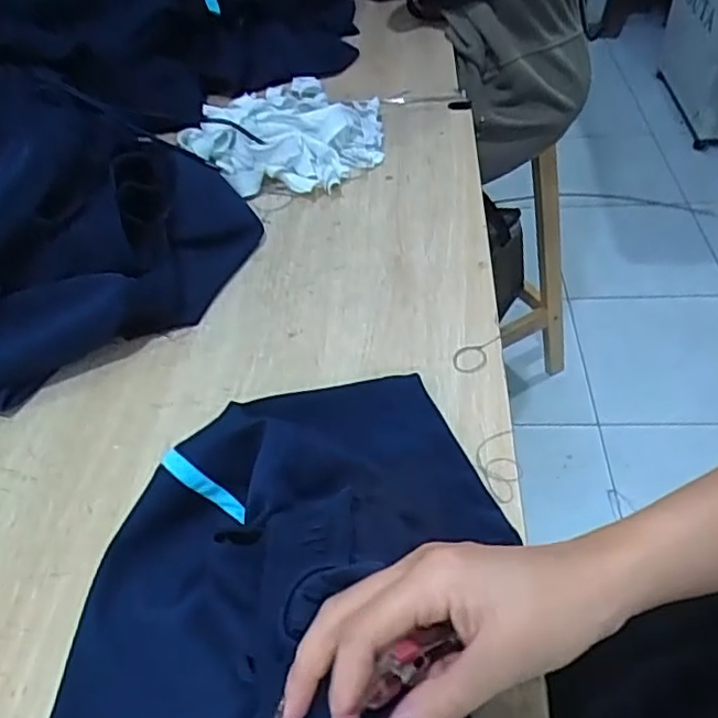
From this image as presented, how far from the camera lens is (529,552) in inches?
12.22

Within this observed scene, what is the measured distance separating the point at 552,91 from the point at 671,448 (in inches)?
32.19

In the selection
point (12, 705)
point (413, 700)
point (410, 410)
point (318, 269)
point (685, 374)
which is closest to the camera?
point (413, 700)

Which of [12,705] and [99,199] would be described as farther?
[99,199]

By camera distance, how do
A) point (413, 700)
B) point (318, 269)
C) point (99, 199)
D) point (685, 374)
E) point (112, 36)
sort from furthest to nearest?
point (685, 374) > point (112, 36) > point (318, 269) > point (99, 199) > point (413, 700)

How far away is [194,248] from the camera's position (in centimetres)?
58.4

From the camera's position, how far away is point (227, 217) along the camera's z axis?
616 millimetres

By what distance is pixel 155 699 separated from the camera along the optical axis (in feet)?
1.109

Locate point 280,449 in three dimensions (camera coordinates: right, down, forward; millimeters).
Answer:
(-47, 55, 405)

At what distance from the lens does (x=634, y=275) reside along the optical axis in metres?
1.684

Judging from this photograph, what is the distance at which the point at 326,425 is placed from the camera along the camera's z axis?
1.454 ft

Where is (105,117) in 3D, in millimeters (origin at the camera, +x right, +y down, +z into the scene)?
(-230, -219, 609)

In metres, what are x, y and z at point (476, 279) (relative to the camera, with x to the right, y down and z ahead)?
(0.099, -0.067, 0.566)

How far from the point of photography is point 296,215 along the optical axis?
63.7cm

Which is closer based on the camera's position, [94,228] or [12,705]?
[12,705]

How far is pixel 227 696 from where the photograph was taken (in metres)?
0.329

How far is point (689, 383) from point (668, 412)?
0.105m

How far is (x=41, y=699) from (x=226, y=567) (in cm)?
12.0

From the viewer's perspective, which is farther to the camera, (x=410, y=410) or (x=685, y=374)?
(x=685, y=374)

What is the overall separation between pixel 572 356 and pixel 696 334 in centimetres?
32.1

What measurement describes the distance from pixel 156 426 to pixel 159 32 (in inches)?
18.31

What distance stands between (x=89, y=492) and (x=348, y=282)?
10.36 inches

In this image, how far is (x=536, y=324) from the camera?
1386 mm
